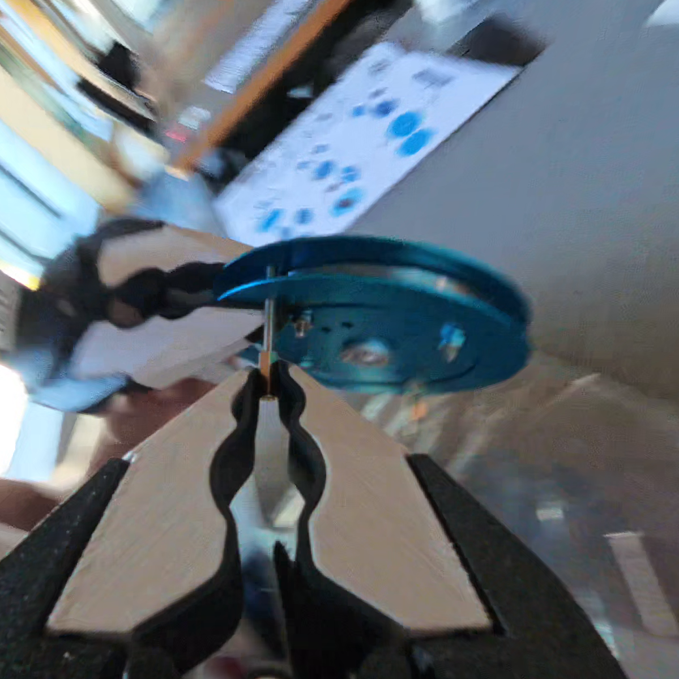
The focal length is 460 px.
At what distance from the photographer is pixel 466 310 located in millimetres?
140

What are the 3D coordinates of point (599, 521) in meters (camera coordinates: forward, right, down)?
(0.202, 0.108, 0.081)

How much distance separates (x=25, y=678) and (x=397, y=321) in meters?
0.13

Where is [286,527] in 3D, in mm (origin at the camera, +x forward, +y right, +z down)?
(285, -37, 128)

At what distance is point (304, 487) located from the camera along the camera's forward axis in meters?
0.10

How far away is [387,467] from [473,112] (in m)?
0.44

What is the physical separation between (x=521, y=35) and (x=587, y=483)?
0.43 m

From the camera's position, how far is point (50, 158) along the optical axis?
4098mm

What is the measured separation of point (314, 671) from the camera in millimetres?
216

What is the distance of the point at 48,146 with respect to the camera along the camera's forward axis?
405.7 cm

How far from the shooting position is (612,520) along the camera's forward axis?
0.656 ft

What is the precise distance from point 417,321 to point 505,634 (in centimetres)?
10.2

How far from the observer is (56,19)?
5.16 m

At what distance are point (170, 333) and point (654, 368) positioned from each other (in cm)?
21.8

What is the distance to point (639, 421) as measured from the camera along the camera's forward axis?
22.2cm

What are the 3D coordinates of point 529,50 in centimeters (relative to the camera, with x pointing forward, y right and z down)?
(47.4, 15.5, -23.8)

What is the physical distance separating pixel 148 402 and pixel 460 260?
18.2cm

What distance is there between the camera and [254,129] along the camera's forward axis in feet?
4.70
